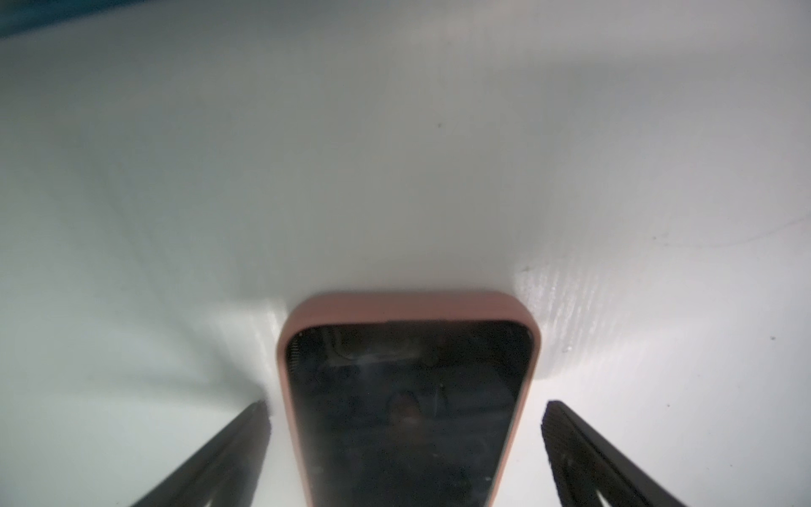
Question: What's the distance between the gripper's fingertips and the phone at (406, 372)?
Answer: 0.9 in

